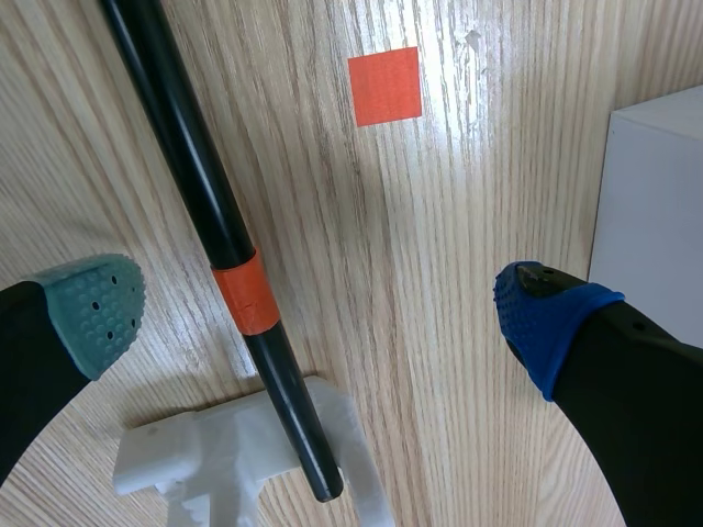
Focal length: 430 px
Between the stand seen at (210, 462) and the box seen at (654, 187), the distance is 171 mm.
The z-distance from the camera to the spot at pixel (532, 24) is 124 mm.
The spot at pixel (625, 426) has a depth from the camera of 71 mm.
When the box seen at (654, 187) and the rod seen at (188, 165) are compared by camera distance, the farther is the box.
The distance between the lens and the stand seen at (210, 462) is 147 mm.
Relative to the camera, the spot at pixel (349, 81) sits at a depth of 119 mm.
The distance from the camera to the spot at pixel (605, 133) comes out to 149 mm.
